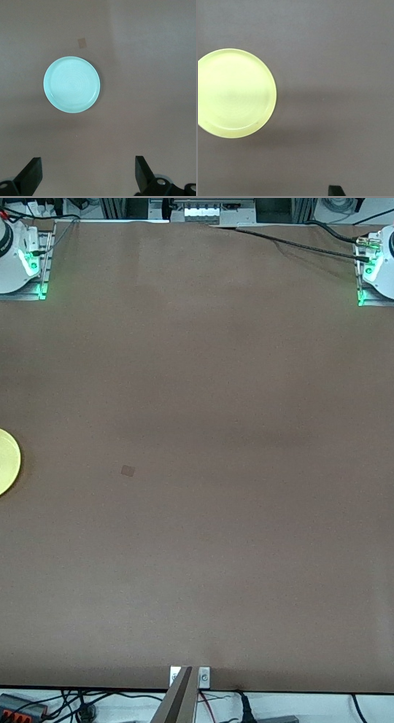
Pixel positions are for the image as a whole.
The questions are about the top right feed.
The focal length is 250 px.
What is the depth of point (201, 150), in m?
0.545
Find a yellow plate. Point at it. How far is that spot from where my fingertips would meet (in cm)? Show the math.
Where the fingertips would meet: pixel (257, 190), depth ≈ 16.4 cm
Yellow plate: pixel (231, 93), depth ≈ 52.1 cm
Forward = object depth − fingertip depth = 52.1 − 16.4 = 35.7 cm
Right of the fingertips ≈ -7.7 cm
Down from the fingertips ≈ -7.5 cm
Distance = √(forward² + right² + down²) = √(35.7² + (-7.7)² + (-7.5)²) = 37.3 cm
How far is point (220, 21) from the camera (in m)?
0.496
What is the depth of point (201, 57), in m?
0.508
